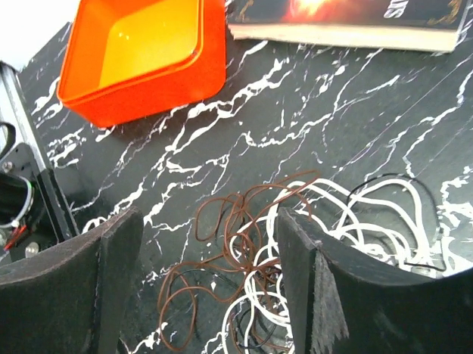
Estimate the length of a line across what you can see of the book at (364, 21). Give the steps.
Physical size ≈ 21.0 cm
Endpoints: (228, 21), (463, 21)
Size in pixels = 463 - 228 = 235 px
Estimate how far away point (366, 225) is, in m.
0.239
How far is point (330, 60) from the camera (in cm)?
30.3
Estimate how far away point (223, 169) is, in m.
0.309
